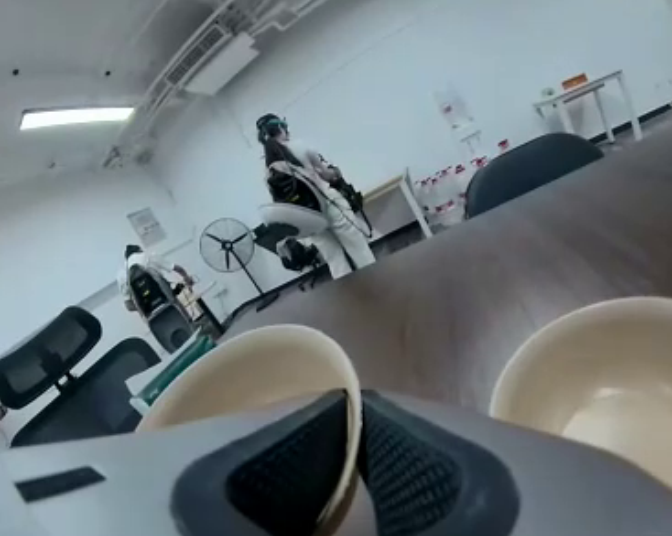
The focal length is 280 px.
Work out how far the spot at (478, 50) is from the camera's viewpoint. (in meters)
I'd estimate 2.08 m.
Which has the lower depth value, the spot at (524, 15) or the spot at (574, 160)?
The spot at (574, 160) is the nearer one.
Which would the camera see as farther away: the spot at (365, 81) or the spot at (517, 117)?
The spot at (365, 81) sits farther back.
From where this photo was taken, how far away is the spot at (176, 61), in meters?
The spot at (176, 61) sits about 2.16 m away.
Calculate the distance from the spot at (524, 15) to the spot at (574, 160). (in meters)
Just about 2.83 m.
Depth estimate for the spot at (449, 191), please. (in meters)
The camera is 2.56 m from the spot at (449, 191).
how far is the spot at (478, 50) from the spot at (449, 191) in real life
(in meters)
Close to 1.51 m.
